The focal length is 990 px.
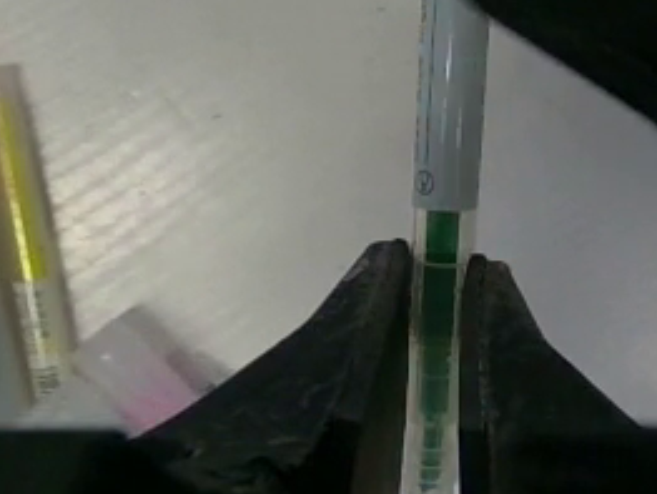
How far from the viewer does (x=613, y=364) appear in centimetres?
27.0

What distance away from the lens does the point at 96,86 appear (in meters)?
0.26

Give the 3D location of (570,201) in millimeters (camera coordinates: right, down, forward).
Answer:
(66, -12, 265)

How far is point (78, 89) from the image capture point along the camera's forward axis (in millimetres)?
257

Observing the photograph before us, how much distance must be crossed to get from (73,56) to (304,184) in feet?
0.22

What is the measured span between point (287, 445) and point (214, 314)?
187 mm

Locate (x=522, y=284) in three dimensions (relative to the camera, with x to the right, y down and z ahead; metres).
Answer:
(0.053, 0.010, 0.266)

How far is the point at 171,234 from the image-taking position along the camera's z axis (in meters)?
0.26

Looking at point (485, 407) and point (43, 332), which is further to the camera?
point (43, 332)

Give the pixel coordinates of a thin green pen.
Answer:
(455, 36)

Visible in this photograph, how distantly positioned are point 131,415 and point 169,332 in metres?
0.03

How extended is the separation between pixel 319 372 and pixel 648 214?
0.19 metres

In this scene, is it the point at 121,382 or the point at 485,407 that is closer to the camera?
the point at 485,407

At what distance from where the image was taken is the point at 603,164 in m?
0.26

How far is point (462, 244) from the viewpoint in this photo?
0.458 ft

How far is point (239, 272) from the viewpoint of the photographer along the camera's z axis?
0.26 m

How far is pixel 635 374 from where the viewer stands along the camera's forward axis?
270mm
